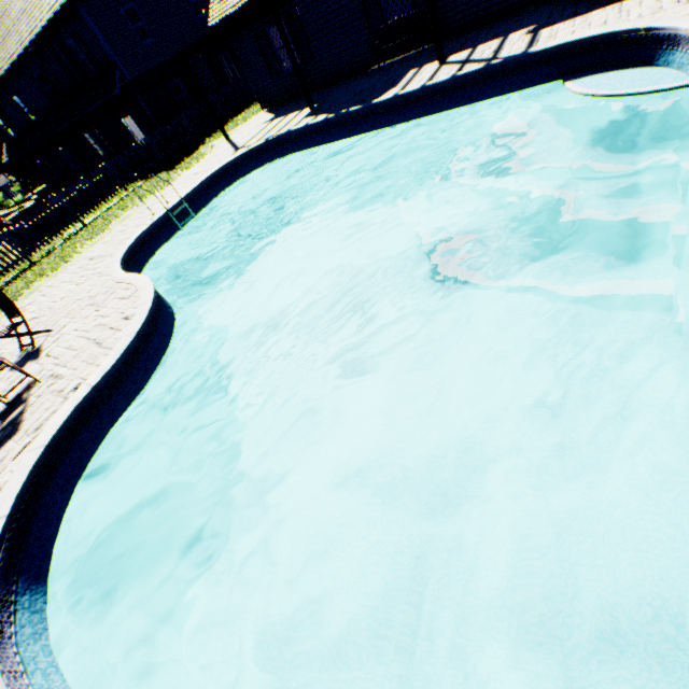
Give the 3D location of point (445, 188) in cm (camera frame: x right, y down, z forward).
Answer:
(286, -443, 980)

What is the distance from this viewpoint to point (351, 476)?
5.47 m

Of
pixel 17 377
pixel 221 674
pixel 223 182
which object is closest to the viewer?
pixel 221 674

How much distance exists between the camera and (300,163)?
40.6 ft

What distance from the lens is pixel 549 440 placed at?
4.72m

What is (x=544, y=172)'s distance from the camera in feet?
22.6

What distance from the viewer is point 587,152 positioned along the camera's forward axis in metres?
6.69

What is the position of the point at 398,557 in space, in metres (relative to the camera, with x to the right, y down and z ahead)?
(0.71, 2.77, 4.49)

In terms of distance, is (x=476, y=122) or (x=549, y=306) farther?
(x=476, y=122)

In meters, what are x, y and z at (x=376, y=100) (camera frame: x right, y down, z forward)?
(0.91, -7.02, 9.91)

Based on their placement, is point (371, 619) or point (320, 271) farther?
point (320, 271)

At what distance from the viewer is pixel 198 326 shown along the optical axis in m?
10.5

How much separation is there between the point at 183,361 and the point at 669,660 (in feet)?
25.0

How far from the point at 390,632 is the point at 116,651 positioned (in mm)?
3199

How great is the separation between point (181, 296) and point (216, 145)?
8.56m

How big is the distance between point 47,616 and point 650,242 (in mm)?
9605

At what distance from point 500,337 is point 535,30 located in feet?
27.6

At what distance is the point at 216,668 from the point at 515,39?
14133mm

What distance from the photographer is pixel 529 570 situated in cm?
392

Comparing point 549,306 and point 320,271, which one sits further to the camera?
point 320,271

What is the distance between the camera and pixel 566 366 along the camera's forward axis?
5312 mm

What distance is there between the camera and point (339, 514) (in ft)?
16.9

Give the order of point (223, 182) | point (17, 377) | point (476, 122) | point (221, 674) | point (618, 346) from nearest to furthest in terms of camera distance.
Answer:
point (221, 674) < point (618, 346) < point (17, 377) < point (476, 122) < point (223, 182)
